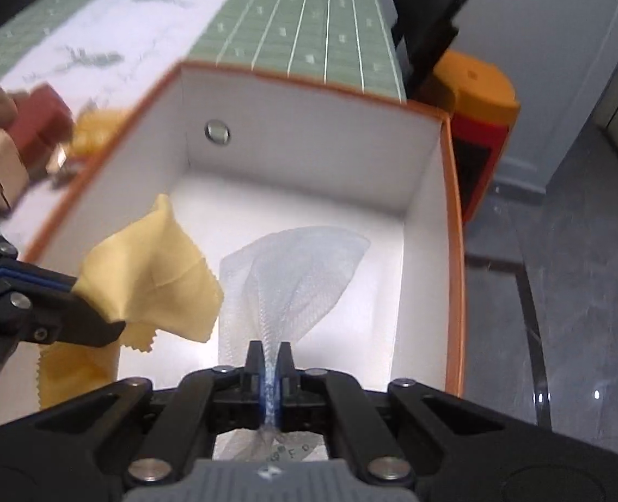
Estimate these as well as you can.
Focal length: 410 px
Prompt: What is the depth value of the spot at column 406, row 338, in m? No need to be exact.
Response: 0.27

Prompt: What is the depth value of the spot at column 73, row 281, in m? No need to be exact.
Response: 0.13

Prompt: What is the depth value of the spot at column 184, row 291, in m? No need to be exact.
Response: 0.17

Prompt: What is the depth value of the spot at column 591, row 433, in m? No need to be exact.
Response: 0.98

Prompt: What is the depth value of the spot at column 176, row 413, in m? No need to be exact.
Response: 0.07

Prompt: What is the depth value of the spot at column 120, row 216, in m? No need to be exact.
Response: 0.26

